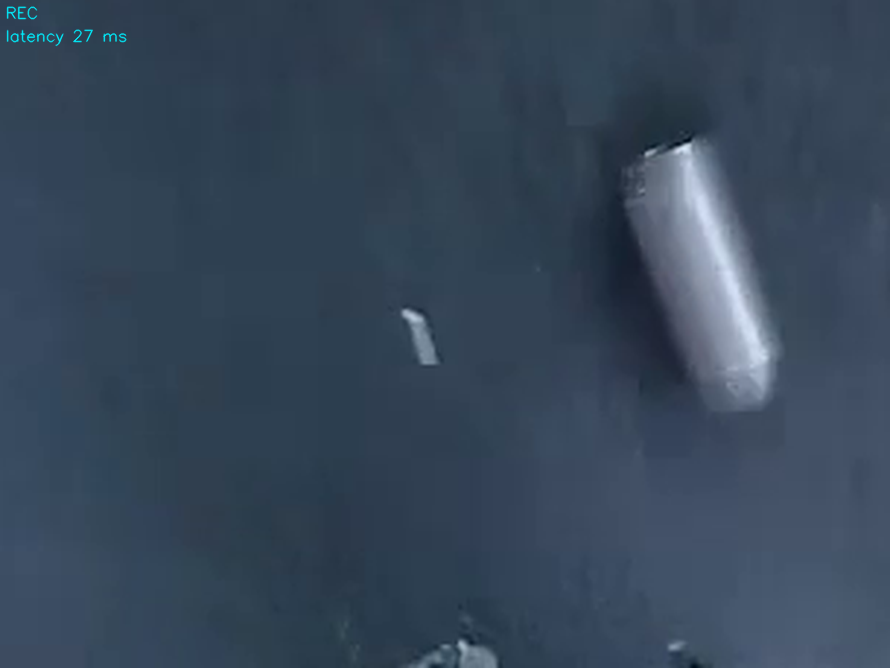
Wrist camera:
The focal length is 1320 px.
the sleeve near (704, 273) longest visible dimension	0.047 m
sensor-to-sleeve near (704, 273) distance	0.216 m
